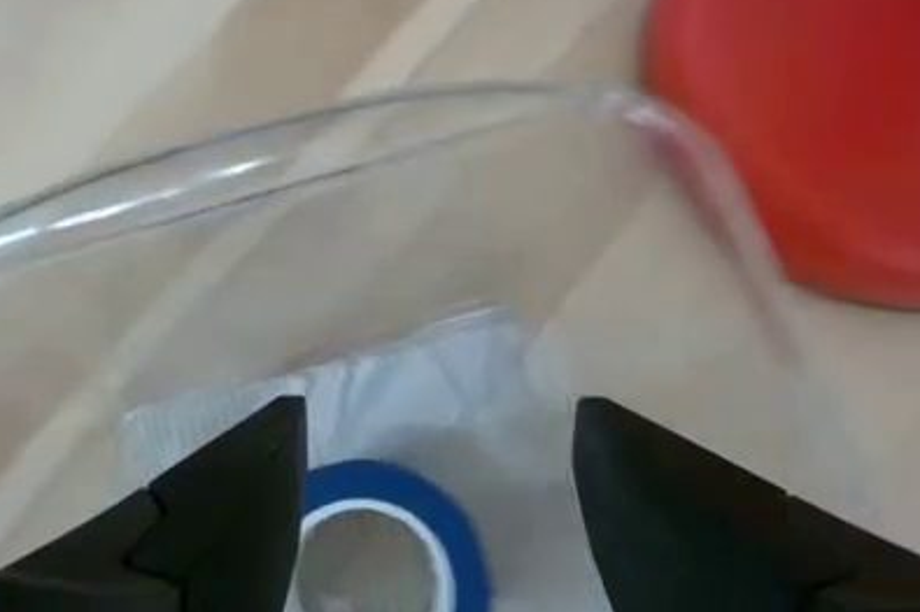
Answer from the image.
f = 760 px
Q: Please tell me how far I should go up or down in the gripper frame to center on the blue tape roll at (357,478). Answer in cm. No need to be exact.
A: The gripper should go 5 centimeters down.
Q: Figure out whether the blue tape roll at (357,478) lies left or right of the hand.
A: The blue tape roll at (357,478)? left.
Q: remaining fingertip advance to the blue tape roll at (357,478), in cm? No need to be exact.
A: The blue tape roll at (357,478): 7 centimeters.
